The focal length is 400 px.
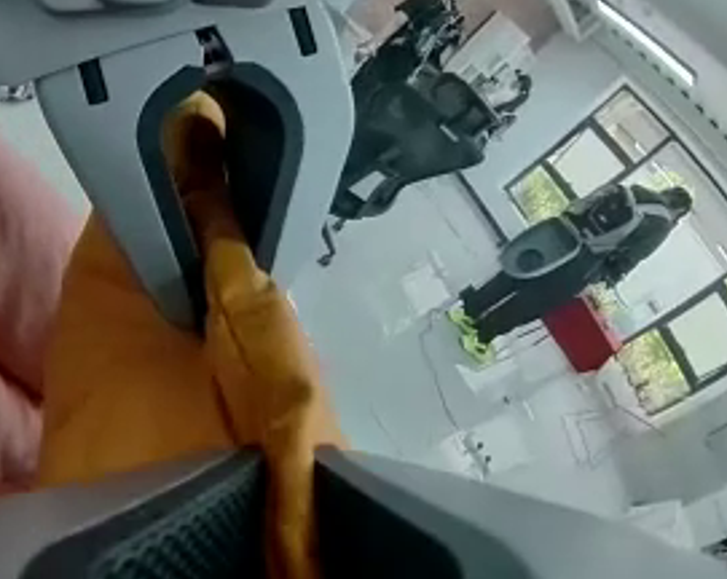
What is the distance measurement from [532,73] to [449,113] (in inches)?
171.98

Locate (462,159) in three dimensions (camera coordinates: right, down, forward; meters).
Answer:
(0.404, -0.512, 1.567)

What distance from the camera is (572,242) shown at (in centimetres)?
207.5

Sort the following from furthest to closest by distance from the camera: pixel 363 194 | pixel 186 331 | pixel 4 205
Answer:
pixel 363 194 > pixel 4 205 > pixel 186 331

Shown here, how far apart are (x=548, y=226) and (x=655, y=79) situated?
3.580m

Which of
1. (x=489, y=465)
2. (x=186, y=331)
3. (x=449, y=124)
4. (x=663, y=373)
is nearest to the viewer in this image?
(x=186, y=331)

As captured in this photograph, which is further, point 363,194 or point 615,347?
point 615,347

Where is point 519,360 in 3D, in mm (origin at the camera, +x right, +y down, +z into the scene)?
(1277, 586, 3279)

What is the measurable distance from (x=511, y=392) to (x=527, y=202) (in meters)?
2.998

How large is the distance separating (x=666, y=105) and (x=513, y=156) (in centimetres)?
194.5

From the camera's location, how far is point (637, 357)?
4.182m

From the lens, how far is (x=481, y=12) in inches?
150.95

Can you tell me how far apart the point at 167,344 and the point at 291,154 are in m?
0.074

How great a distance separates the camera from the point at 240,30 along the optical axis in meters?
0.096

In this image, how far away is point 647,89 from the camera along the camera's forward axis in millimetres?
4002

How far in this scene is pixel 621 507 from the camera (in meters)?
3.333

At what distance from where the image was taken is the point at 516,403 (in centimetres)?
285.6

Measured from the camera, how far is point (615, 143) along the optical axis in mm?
4366

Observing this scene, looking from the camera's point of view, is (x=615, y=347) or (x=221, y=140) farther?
(x=615, y=347)

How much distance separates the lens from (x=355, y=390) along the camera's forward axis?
187.5cm

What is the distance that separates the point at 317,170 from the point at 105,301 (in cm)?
9.1

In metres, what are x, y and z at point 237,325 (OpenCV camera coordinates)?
(-0.038, 0.011, 0.117)

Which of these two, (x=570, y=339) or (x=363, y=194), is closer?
(x=363, y=194)
